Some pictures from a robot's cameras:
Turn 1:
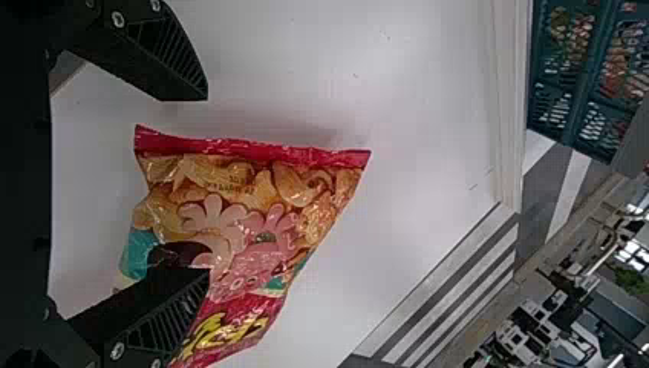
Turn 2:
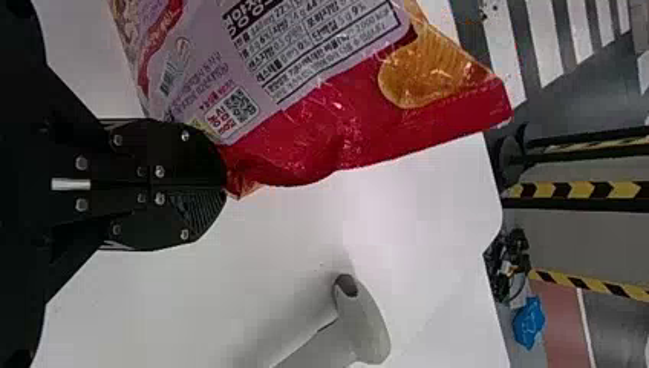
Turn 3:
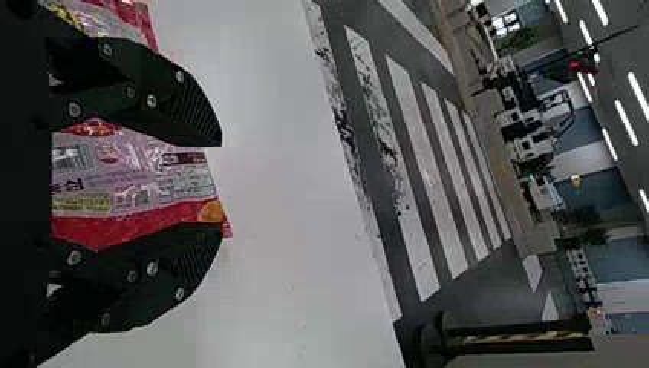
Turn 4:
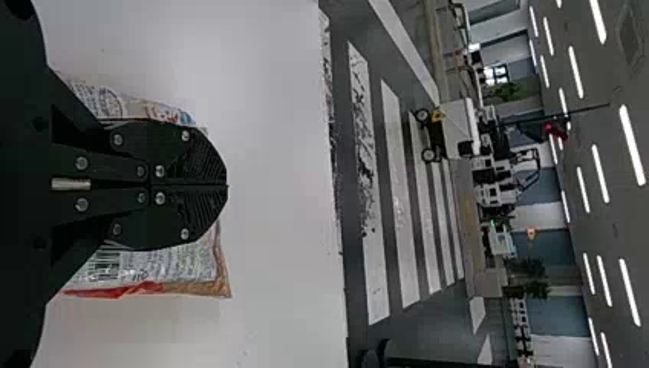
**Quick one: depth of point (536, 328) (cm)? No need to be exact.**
approx. 1255 centimeters

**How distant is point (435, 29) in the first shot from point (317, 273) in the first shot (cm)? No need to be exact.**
approx. 28 centimeters

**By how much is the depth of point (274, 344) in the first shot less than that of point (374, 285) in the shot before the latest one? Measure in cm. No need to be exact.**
12 centimeters

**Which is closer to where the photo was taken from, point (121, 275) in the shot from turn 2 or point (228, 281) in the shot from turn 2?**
point (121, 275) in the shot from turn 2

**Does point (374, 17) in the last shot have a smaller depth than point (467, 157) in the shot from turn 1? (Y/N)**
N

